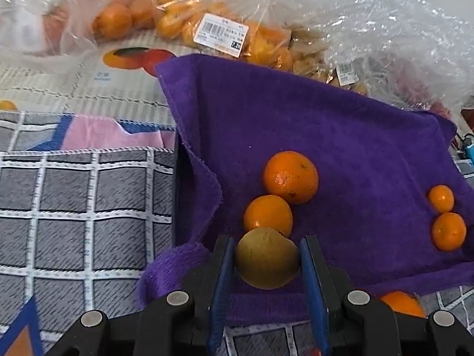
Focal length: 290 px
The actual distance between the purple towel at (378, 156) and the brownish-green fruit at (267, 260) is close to 23.2 centimeters.
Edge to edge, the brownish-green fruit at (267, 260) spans 2.7 centimeters.
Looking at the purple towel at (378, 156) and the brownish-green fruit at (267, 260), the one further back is the purple towel.
